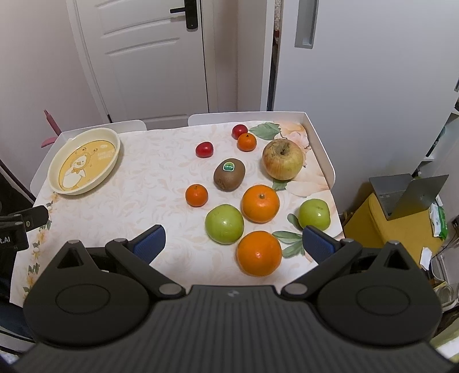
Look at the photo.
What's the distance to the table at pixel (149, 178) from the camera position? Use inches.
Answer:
15.4 inches
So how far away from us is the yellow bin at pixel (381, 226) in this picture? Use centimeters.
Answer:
66.3 centimeters
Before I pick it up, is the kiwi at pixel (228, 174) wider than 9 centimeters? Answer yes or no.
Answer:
No
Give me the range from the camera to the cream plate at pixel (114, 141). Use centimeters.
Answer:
43.8 centimeters
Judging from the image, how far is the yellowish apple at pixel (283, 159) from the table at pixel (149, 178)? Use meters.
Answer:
0.248 meters
